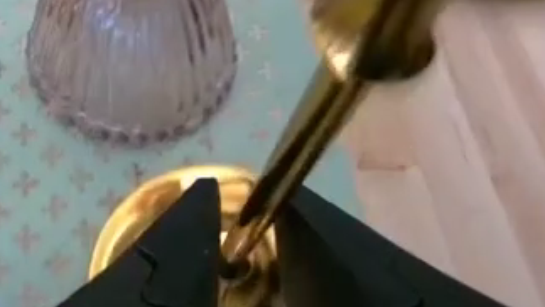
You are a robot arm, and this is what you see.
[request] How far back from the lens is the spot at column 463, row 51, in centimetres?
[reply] 39.0 centimetres.
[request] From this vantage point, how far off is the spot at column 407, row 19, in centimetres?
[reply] 6.7 centimetres.
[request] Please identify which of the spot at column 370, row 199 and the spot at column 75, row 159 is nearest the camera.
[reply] The spot at column 75, row 159.
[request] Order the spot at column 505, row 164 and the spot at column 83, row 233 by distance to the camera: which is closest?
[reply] The spot at column 83, row 233.
